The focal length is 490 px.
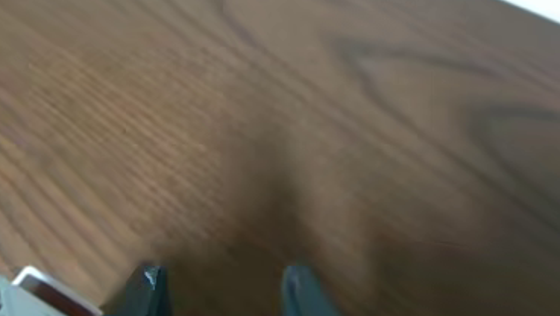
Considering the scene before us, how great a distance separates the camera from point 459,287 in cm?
26.8

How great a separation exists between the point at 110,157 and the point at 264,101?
10.2 centimetres

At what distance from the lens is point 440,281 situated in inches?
10.56

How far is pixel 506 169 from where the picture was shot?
0.983 ft

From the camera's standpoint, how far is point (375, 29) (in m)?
0.34

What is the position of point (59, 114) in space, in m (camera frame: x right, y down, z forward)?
(-0.140, -0.027, 0.298)

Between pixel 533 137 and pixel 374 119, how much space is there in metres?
0.09

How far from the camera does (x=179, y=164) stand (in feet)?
0.94

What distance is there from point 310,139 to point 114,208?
0.400 ft

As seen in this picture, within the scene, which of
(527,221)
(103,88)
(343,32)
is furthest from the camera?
(343,32)

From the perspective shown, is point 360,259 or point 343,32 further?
point 343,32

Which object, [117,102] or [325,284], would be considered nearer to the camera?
[325,284]

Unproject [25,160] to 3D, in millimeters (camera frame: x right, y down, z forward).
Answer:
(-155, 2, 283)

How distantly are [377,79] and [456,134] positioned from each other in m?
0.06

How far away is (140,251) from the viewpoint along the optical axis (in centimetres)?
26.4

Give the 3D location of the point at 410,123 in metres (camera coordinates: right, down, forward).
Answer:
(0.078, -0.021, 0.310)

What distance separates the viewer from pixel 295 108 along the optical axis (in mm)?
310

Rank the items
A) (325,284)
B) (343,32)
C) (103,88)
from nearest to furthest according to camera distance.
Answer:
(325,284), (103,88), (343,32)

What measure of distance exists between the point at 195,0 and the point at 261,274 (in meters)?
0.20

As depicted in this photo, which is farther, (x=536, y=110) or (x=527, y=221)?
(x=536, y=110)

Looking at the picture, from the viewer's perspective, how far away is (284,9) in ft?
1.13

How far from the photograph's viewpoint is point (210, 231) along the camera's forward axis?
271mm
